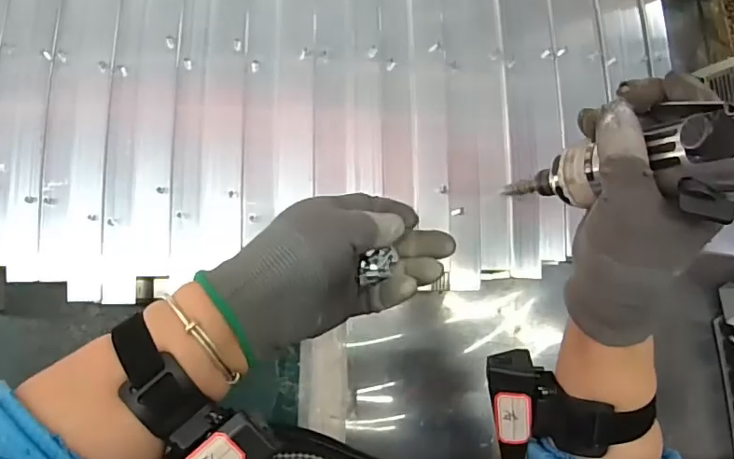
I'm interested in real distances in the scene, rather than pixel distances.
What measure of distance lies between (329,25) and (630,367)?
31.3cm

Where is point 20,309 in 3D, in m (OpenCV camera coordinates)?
(-0.307, 0.061, 0.441)

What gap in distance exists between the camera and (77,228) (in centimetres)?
36.7

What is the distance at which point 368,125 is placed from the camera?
16.25 inches

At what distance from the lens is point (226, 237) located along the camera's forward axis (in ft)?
1.269

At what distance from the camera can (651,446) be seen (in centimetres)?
31.3

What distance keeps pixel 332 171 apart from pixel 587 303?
7.77 inches

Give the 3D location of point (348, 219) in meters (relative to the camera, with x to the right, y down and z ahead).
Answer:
(-0.011, -0.005, 0.331)

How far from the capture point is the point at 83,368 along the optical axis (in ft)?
0.878

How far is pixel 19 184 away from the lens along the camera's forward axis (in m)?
0.362

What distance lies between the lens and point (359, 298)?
0.361 m

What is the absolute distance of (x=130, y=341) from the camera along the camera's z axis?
28.0cm

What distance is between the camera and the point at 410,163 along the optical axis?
0.416 metres

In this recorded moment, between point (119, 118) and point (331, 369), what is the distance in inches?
10.68

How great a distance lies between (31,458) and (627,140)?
0.324 meters

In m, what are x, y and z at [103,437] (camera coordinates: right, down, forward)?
(-0.135, 0.103, 0.257)

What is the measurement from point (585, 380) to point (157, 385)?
0.777 ft
